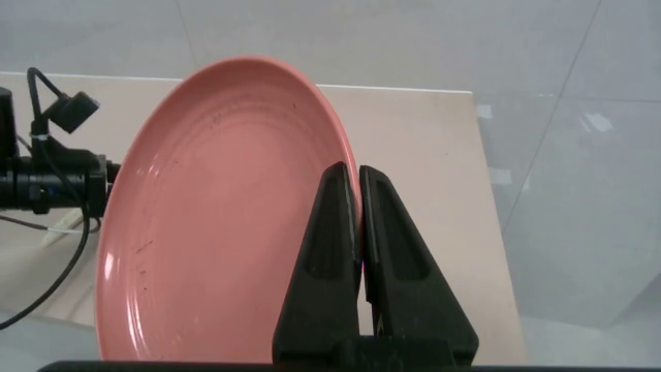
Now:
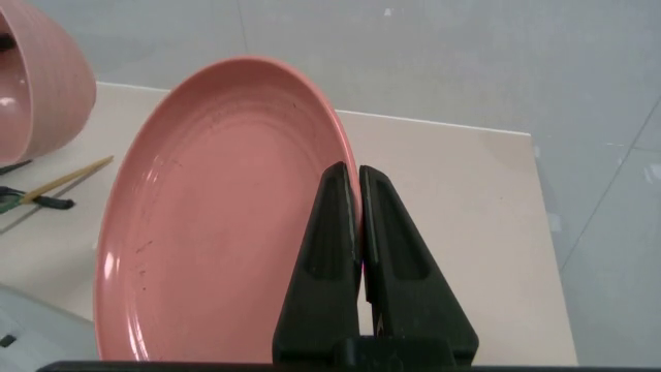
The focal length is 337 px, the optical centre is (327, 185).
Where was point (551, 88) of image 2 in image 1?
[486, 46]
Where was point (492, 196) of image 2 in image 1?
[439, 154]
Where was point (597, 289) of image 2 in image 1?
[541, 231]
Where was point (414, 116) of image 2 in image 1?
[363, 83]
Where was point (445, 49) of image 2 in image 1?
[386, 13]
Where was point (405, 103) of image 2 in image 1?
[353, 72]
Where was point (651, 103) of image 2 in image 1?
[573, 55]
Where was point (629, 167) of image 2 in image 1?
[559, 116]
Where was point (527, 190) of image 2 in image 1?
[471, 145]
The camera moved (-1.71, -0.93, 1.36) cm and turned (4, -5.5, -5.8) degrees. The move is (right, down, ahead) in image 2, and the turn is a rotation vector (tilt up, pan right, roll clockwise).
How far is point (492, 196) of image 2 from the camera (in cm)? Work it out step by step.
Match in image 1: (439, 154)
Lens distortion: small
Corrected for the turn = (439, 154) rotated by (-4, 5.5, 5.8) degrees = (477, 190)
Parallax in x = 477 − 492 = -15 px
Pixels from centre = 477 − 327 = 150 px
Depth = (focal length × move right − pixels from centre × move ahead) / parallax = (337 × (-1.71) − 150 × 1.36) / (-15) = (-576.27 − 204) / (-15) = -780.27 / (-15) = 52.0 cm
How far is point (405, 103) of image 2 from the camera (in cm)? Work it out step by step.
Match in image 1: (353, 72)
Lens distortion: small
Corrected for the turn = (353, 72) rotated by (-4, 5.5, 5.8) degrees = (395, 101)
Parallax in x = 395 − 405 = -10 px
Pixels from centre = 395 − 327 = 68 px
Depth = (focal length × move right − pixels from centre × move ahead) / parallax = (337 × (-1.71) − 68 × 1.36) / (-10) = (-576.27 − 92.48) / (-10) = -668.75 / (-10) = 66.9 cm
